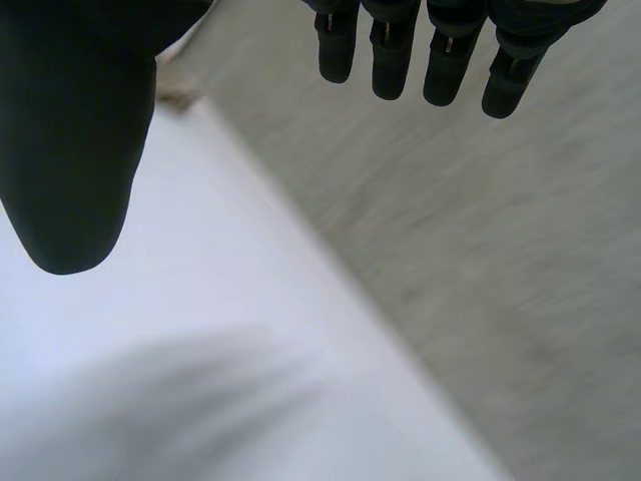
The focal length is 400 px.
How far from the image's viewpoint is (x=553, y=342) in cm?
56.1

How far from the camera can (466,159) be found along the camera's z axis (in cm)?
63.7

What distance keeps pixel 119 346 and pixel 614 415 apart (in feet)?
2.013

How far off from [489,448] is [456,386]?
0.097 m

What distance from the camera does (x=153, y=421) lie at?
225 millimetres

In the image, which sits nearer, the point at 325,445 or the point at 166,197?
the point at 325,445

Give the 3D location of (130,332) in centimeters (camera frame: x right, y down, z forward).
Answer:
(-12.4, 6.3, 26.1)

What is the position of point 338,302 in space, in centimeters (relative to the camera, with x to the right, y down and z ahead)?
(3.1, 9.6, 58.5)

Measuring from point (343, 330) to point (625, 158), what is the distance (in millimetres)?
458

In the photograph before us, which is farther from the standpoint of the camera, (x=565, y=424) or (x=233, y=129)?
(x=233, y=129)

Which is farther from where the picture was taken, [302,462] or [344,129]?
[344,129]

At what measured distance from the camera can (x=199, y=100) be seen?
34.58 inches

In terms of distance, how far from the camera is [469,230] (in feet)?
2.053

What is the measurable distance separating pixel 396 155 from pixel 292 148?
0.694 feet

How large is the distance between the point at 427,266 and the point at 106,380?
523mm

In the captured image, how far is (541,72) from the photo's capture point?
599 millimetres

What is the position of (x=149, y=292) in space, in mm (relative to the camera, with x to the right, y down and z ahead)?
(-128, 42, 301)

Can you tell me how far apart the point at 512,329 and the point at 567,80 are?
0.380 meters

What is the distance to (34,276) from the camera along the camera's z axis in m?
0.238

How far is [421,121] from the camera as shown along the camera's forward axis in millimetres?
676

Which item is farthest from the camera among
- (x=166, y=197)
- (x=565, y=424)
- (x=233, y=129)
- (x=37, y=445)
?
(x=233, y=129)

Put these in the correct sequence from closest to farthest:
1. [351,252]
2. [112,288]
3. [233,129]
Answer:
[112,288] < [351,252] < [233,129]

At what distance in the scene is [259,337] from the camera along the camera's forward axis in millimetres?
366
